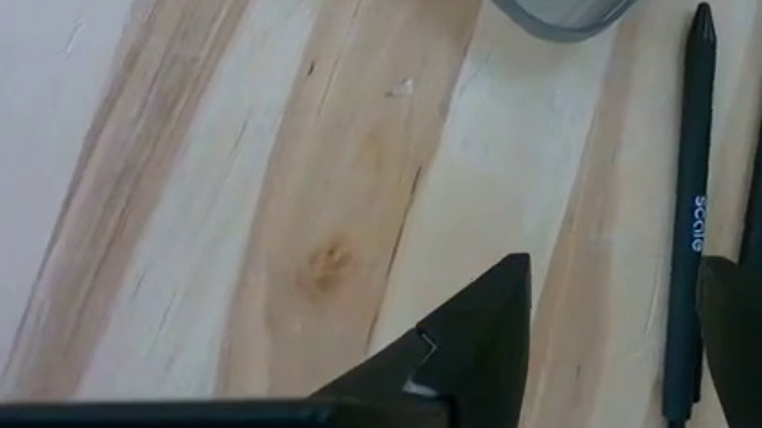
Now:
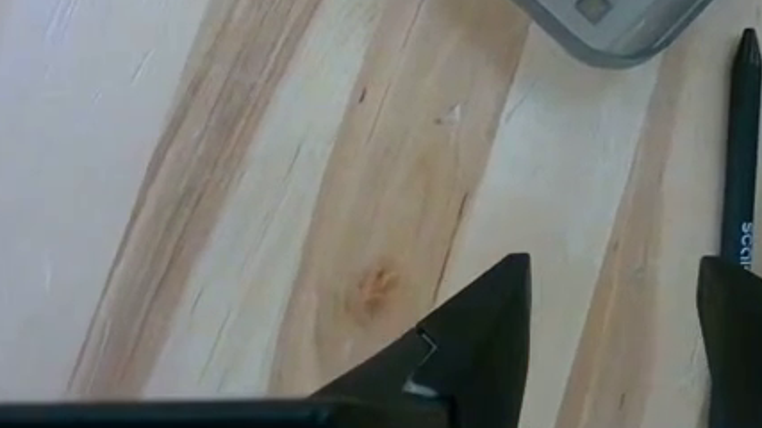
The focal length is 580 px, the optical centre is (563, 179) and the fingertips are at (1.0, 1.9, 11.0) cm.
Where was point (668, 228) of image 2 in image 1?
[623, 202]
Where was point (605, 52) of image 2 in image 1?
[558, 26]
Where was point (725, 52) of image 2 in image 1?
[679, 27]
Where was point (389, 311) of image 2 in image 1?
[342, 287]
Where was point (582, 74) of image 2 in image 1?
[535, 47]
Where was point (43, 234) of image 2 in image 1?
out of view
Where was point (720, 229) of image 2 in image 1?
[674, 203]
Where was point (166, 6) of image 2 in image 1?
out of view
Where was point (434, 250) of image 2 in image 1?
[387, 225]
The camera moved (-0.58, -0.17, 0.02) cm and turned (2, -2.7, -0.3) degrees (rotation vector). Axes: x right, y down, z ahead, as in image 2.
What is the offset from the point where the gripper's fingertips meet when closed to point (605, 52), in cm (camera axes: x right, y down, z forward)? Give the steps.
Same point in image 1: (558, 26)
Lens distortion: small
Without the rotation = (558, 26) rotated by (-2, 2.7, 0.3) degrees = (586, 47)
Parallax in x = 586 - 605 = -19 px
Pixels from centre = 586 - 563 = 23 px
Depth = (focal length × move right - pixels from centre × move ahead) / parallax = (580 × (-0.58) - 23 × 0.02) / (-19) = (-336.4 - 0.46) / (-19) = -336.86 / (-19) = 17.7 cm
Right of the camera = (x - centre x) × depth / focal length = (605 - 563) × 17.7 / 580 = 1.3 cm
Down from the camera = (y - centre y) × depth / focal length = (52 - 179) × 17.7 / 580 = -3.9 cm
Offset = (right, down, depth) - fingertips = (1.3, -3.9, 17.7) - (1.0, 1.9, 11.0) = (0.3, -5.8, 6.7) cm
Between the fingers? no
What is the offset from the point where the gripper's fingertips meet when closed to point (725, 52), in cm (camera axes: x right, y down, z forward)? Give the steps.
Same point in image 1: (679, 27)
Lens distortion: small
Without the rotation = (679, 27) rotated by (-2, 2.7, 0.3) degrees = (707, 48)
Parallax in x = 707 - 725 = -18 px
Pixels from centre = 707 - 563 = 144 px
Depth = (focal length × move right - pixels from centre × move ahead) / parallax = (580 × (-0.58) - 144 × 0.02) / (-18) = (-336.4 - 2.88) / (-18) = -339.28 / (-18) = 18.8 cm
Right of the camera = (x - centre x) × depth / focal length = (725 - 563) × 18.8 / 580 = 5.3 cm
Down from the camera = (y - centre y) × depth / focal length = (52 - 179) × 18.8 / 580 = -4.1 cm
Offset = (right, down, depth) - fingertips = (5.3, -4.1, 18.8) - (1.0, 1.9, 11.0) = (4.3, -6.0, 7.8) cm
Between the fingers? no
